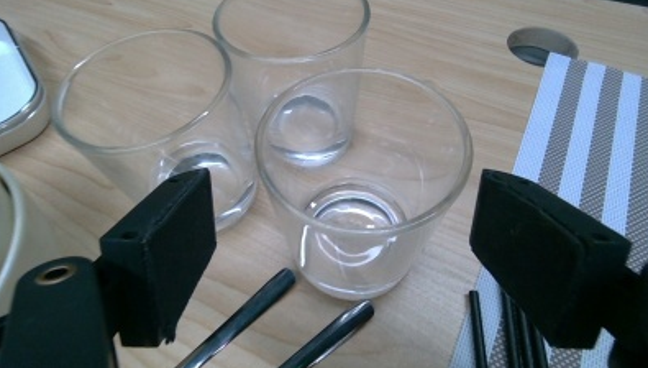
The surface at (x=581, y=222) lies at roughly 2.8 in from the camera.
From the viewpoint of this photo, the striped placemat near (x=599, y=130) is 8.9 in away.
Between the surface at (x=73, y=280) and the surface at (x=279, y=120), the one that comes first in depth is the surface at (x=73, y=280).
